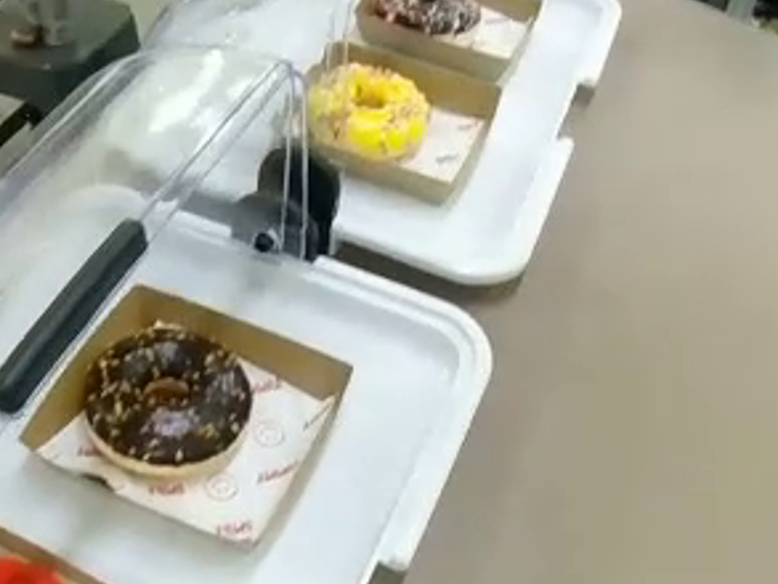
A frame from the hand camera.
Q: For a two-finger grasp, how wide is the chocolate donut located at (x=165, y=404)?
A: Approximately 91 mm.
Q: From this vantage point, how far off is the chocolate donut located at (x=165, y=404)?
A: Approximately 518 mm.
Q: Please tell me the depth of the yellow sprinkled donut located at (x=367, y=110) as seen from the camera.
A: Approximately 671 mm.
